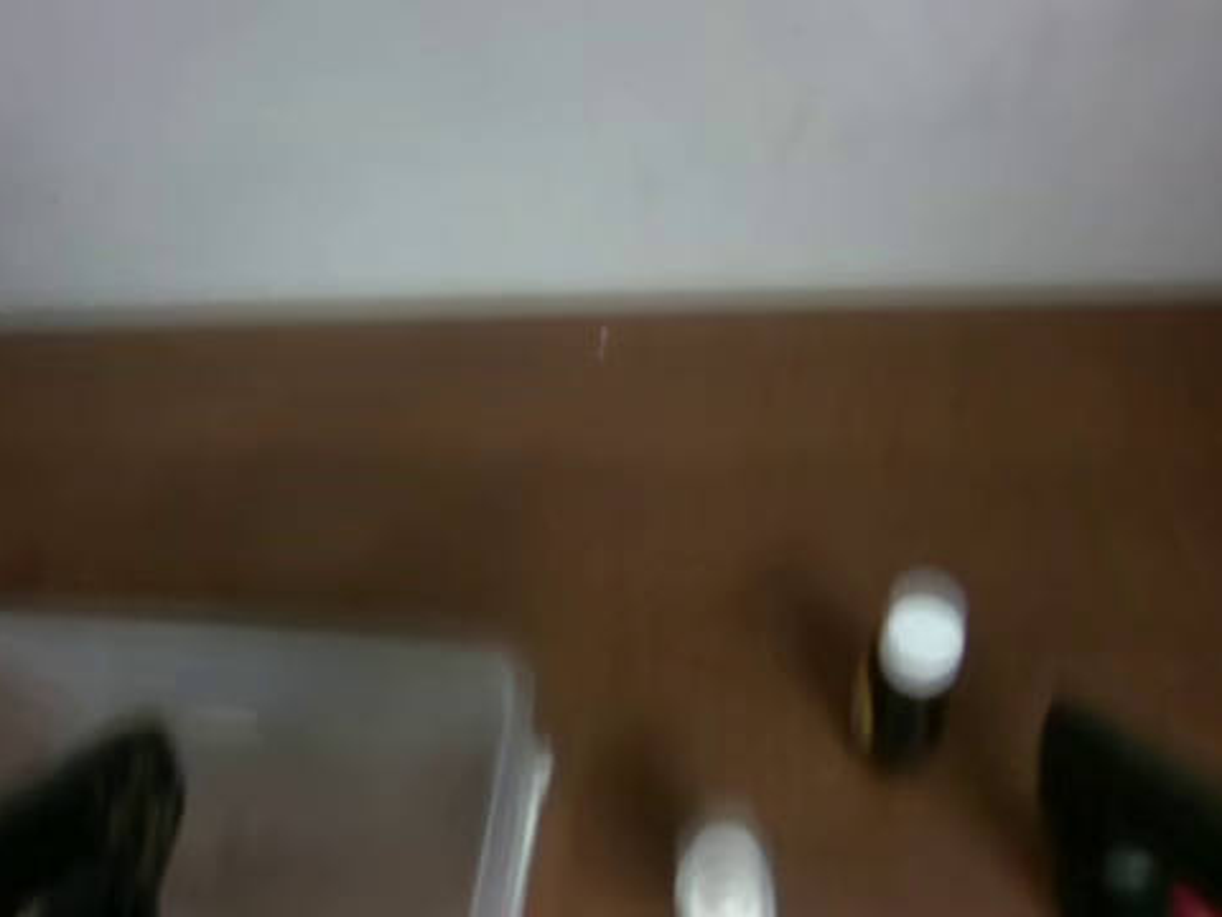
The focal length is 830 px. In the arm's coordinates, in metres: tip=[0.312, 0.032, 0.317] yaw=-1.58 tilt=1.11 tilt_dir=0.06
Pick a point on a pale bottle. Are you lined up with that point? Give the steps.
Pale bottle: pixel (724, 864)
Going straight down, the gripper lands: below the image
Offset right in the image ≈ 0.020 m
Offset up in the image ≈ 0.035 m
Image right, in the arm's axes = (cos(yaw), sin(yaw)) = (cos(-1.58), sin(-1.58)) = (-0.009, -1.000)
Image up, in the arm's axes = (-sin(yaw), cos(yaw)) = (1.000, -0.009)
Move = offset right · image right + offset up · image up = 0.020 · (-0.009, -1.000) + 0.035 · (1.000, -0.009) = (0.035, -0.020) m
Goal = tip + move = (0.312, 0.032) + (0.035, -0.020) = (0.347, 0.012) m
Distance to move = √(0.035² + (-0.020)²) = 0.040 m
Lined up (within 0.02 m)? 0.040 ≥ 0.02, so no
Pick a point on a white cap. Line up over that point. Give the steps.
White cap: pixel (907, 668)
Going straight down, the gripper lands: below the image
Offset right in the image ≈ 0.099 m
Offset up in the image ≈ 0.107 m
Image right, in the arm's axes = (cos(yaw), sin(yaw)) = (cos(-1.58), sin(-1.58)) = (-0.009, -1.000)
Image up, in the arm's axes = (-sin(yaw), cos(yaw)) = (1.000, -0.009)
Move = offset right · image right + offset up · image up = 0.099 · (-0.009, -1.000) + 0.107 · (1.000, -0.009) = (0.106, -0.100) m
Goal = tip + move = (0.312, 0.032) + (0.106, -0.100) = (0.418, -0.068) m
Distance to move = √(0.106² + (-0.100)²) = 0.146 m
Lined up already (within 0.02 m)? 0.146 ≥ 0.02, so no
